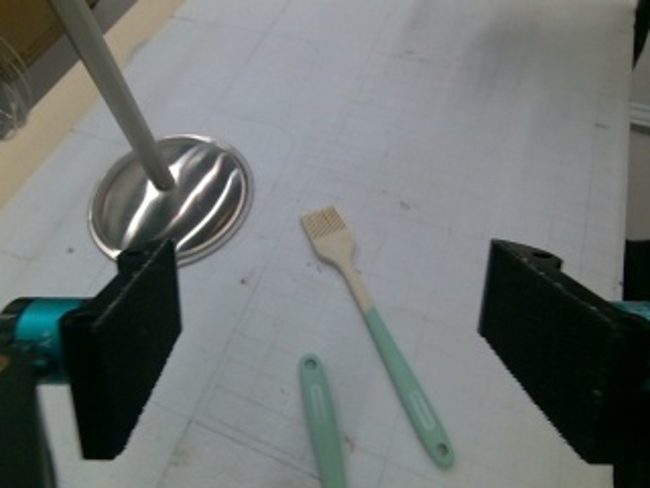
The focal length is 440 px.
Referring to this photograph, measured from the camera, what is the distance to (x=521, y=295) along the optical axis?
9.2 cm

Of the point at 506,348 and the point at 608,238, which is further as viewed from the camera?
the point at 608,238

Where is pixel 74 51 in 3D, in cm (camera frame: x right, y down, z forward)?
(-89.8, -68.8, 150.0)

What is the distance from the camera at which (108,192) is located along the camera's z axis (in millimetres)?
376

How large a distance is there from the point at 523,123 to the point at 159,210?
0.334 m

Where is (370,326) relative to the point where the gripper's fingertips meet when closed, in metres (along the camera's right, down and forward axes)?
(0.031, 0.051, 0.200)

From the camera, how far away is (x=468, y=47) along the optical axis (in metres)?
0.474

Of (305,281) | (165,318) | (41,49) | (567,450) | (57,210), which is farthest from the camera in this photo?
(41,49)

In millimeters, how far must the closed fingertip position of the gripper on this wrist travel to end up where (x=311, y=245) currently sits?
239

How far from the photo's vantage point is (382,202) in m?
0.373

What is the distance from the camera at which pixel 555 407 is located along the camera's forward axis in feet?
0.269

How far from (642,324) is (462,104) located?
397 millimetres

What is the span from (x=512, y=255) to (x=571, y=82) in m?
0.430

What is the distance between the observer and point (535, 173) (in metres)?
0.386

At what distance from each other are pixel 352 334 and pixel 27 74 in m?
1.681

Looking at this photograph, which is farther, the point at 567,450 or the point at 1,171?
the point at 1,171

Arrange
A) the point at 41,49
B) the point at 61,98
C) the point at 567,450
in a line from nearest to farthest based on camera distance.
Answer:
1. the point at 567,450
2. the point at 61,98
3. the point at 41,49

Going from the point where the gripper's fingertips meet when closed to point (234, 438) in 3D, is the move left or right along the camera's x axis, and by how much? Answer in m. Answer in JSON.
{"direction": "left", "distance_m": 0.058}

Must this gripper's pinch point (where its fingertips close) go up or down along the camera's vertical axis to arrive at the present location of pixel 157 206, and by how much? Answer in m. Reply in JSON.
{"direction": "up", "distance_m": 0.039}

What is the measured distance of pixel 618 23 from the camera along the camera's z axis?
0.486 metres

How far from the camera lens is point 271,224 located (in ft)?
1.194

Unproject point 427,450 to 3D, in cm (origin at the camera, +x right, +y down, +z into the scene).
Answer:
(6.2, 12.5, 27.3)

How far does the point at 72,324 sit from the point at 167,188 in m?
0.321

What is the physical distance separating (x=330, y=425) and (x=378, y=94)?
31.3 centimetres

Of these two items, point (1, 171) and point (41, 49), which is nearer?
point (1, 171)

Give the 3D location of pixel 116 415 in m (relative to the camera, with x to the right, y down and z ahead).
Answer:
(-0.035, 0.029, 0.072)

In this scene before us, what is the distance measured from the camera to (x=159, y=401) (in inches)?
11.44
